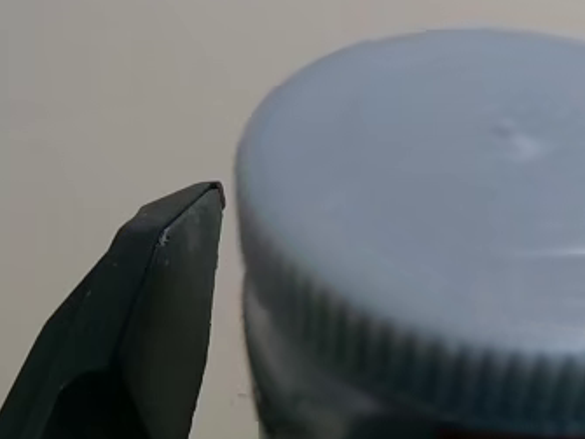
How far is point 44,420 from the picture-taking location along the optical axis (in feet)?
0.25

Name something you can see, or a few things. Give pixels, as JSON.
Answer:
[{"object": "grey cap", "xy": [512, 207]}]

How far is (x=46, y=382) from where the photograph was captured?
0.261ft

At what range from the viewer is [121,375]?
8.2 centimetres

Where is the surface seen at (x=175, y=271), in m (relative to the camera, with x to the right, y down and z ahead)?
(-0.016, 0.007, 0.103)

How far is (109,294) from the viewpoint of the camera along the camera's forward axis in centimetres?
9.1

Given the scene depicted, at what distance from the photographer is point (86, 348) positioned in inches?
3.26

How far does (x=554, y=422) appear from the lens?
2.32 inches

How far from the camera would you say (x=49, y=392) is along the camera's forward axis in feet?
0.26

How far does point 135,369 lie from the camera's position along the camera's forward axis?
0.09 metres

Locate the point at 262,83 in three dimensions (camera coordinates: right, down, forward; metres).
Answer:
(-0.012, -0.059, 0.295)
